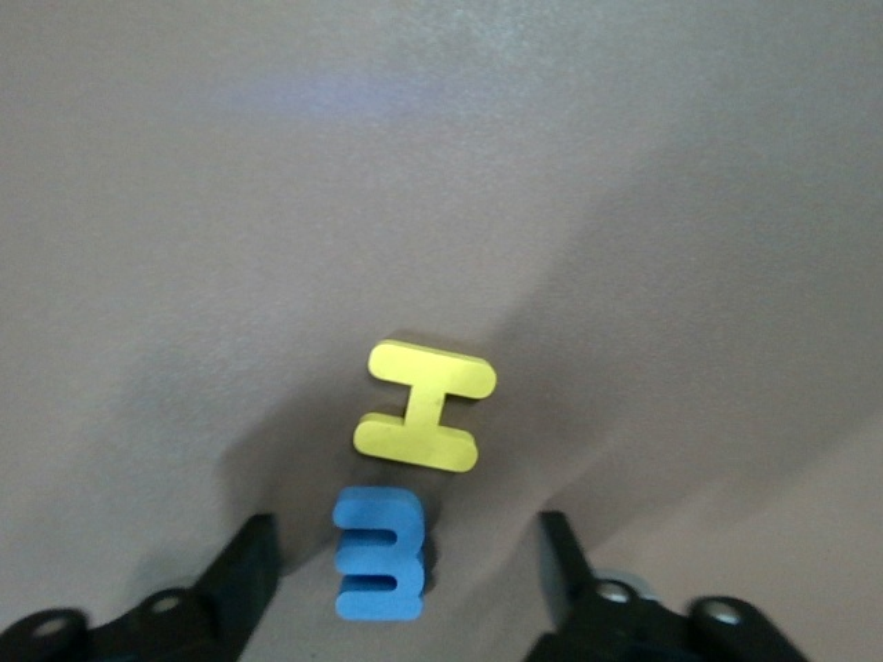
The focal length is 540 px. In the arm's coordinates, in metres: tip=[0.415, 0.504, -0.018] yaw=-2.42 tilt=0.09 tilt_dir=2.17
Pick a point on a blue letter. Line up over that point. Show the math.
Blue letter: pixel (382, 557)
Spot straight below the gripper: (409, 527)
Offset right in the image ≈ -0.006 m
Offset up in the image ≈ 0.004 m
Image right, in the arm's axes = (cos(yaw), sin(yaw)) = (cos(-2.42), sin(-2.42)) = (-0.751, -0.661)
Image up, in the arm's axes = (-sin(yaw), cos(yaw)) = (0.661, -0.751)
Move = offset right × image right + offset up × image up = -0.006 × (-0.751, -0.661) + 0.004 × (0.661, -0.751) = (0.007, 0.001) m
Goal = tip + move = (0.415, 0.504) + (0.007, 0.001) = (0.422, 0.505) m
Length of the move = √(0.007² + 0.001²) = 0.007 m
Lined up before moving (within 0.02 m)? 0.007 < 0.02, so yes
